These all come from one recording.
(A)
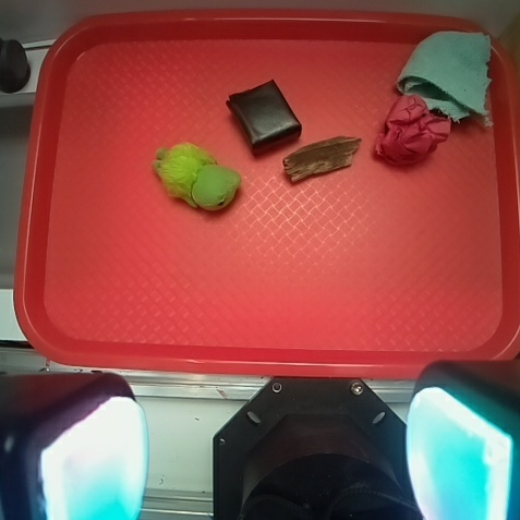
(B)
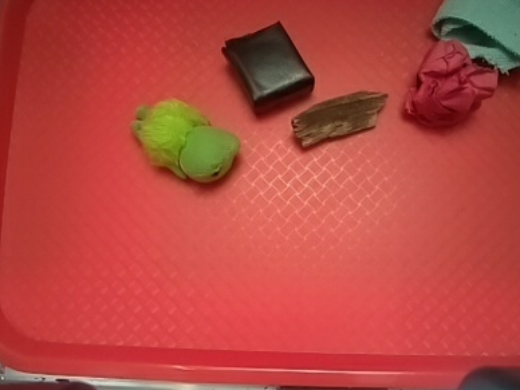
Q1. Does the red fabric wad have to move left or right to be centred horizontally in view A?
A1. left

